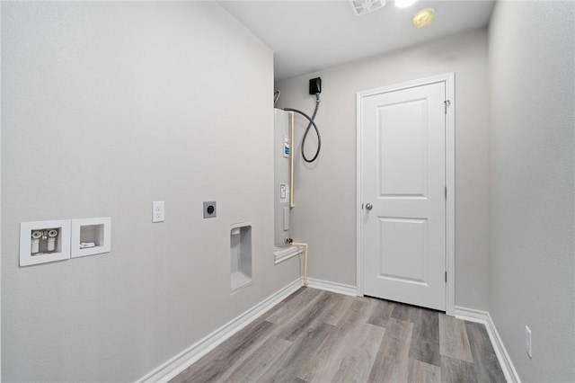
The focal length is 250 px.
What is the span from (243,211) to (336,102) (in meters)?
1.64

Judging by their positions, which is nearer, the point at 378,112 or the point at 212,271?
the point at 212,271

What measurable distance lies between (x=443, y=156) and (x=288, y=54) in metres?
1.81

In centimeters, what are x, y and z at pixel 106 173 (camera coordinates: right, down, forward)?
(-89, -9, 122)

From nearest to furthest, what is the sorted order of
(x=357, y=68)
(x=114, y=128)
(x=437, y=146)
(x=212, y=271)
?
(x=114, y=128)
(x=212, y=271)
(x=437, y=146)
(x=357, y=68)

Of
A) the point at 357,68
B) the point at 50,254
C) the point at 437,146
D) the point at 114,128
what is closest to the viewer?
the point at 50,254

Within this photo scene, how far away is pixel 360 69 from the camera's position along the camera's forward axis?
265cm

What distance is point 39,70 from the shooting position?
1017 mm

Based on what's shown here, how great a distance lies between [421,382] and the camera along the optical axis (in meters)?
1.44

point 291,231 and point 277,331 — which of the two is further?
point 291,231

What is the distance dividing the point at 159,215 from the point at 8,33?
95cm

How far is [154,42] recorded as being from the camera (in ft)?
4.71

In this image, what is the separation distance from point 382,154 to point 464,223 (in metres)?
0.95

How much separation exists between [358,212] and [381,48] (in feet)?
5.42

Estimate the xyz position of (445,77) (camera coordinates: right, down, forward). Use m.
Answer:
(1.43, -1.03, 2.24)

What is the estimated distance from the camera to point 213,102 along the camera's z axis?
1810 millimetres

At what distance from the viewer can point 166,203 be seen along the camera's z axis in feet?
4.93

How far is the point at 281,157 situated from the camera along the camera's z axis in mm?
2799

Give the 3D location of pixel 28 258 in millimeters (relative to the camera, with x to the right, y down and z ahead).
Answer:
(-1027, 265, 983)

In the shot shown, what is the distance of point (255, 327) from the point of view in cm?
203

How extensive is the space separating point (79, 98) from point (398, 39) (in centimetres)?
248

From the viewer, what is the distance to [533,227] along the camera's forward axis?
1.17 meters

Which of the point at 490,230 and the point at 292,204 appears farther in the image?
the point at 292,204
